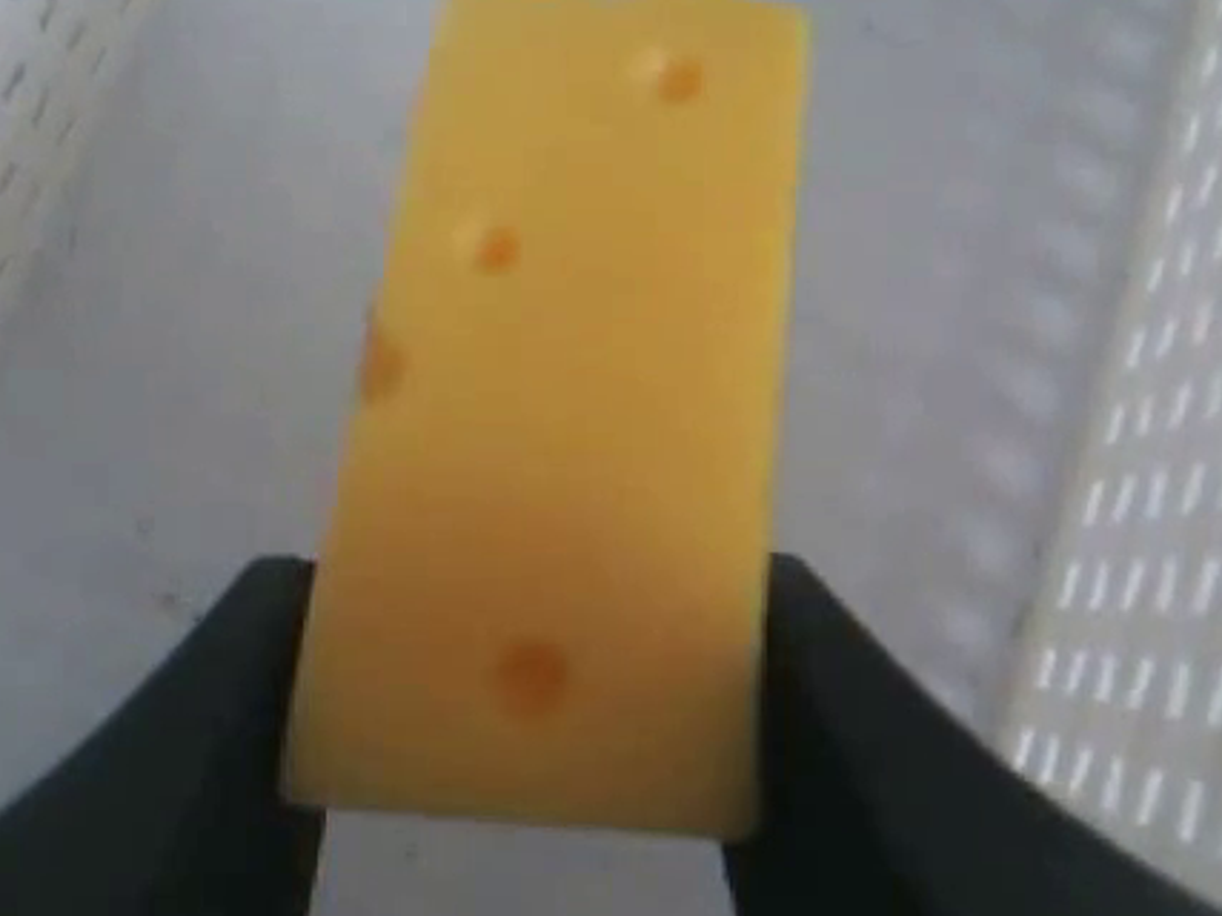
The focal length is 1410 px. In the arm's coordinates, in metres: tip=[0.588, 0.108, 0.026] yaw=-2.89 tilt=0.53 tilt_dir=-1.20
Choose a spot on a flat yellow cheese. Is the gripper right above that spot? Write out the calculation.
Flat yellow cheese: pixel (576, 299)
Where the gripper would land: (533, 665)
Offset right in the image ≈ 0.004 m
Offset up in the image ≈ 0.029 m
Image right, in the arm's axes = (cos(yaw), sin(yaw)) = (cos(-2.89), sin(-2.89)) = (-0.969, -0.249)
Image up, in the arm's axes = (-sin(yaw), cos(yaw)) = (0.249, -0.969)
Move = offset right * image right + offset up * image up = 0.004 * (-0.969, -0.249) + 0.029 * (0.249, -0.969) = (0.003, -0.029) m
Target = tip + move = (0.588, 0.108) + (0.003, -0.029) = (0.591, 0.079) m
Distance to move = sqrt(0.003^2 + (-0.029)^2) = 0.029 m
Lined up (within 0.02 m)? 0.029 >= 0.02, so no
